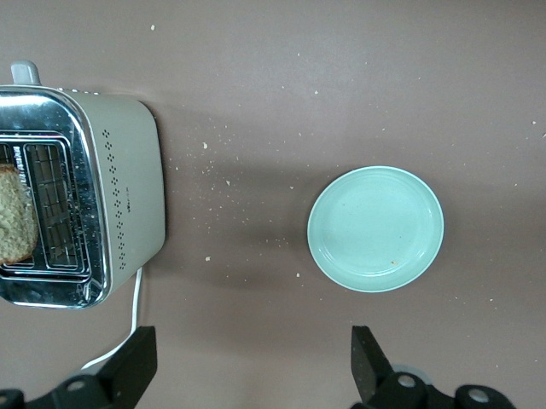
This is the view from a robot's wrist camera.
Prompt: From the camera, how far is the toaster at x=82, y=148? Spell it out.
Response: thirty-three centimetres

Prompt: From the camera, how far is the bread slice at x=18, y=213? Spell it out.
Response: thirty-six centimetres

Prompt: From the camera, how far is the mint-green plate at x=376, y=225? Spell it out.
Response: fifty centimetres

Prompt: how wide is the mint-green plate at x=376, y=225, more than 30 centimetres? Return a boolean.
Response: false

